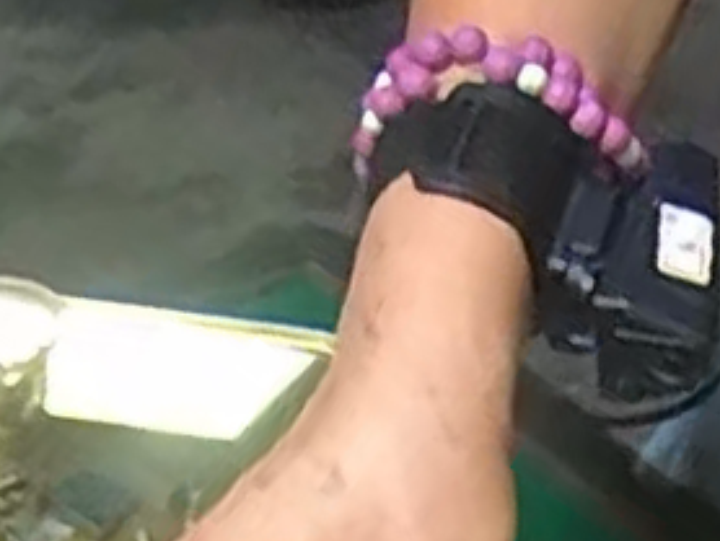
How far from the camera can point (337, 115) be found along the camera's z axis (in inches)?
93.57

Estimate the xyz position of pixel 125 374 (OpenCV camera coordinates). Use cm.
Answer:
(-9.7, 4.3, 64.7)

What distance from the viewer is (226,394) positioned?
662 millimetres

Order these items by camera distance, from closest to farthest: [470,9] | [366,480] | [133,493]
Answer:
[366,480], [470,9], [133,493]

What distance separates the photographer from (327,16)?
96.88 inches

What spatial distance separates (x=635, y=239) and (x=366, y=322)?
7.3cm

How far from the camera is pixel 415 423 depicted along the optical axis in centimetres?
34.2

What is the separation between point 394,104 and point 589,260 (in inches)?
2.50

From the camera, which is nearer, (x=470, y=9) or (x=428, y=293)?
(x=428, y=293)

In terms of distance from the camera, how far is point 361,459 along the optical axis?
0.34 meters

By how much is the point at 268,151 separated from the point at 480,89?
1.95 metres

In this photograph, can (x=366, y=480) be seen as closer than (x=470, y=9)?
Yes

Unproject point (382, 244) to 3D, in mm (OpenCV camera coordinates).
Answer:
(5, -6, 377)

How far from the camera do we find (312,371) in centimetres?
67.2

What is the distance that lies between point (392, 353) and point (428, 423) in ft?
0.07

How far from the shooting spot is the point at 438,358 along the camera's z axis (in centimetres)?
35.0

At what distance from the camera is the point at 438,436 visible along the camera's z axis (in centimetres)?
34.2

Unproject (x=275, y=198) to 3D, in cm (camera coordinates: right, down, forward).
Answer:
(-12.3, -10.6, 228.9)

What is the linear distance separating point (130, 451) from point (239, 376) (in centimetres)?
5.5

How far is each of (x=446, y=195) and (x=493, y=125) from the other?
0.02 metres

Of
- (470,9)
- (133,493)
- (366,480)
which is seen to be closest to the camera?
(366,480)

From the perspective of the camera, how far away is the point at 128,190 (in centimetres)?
222.9

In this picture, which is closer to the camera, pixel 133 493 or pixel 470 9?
pixel 470 9
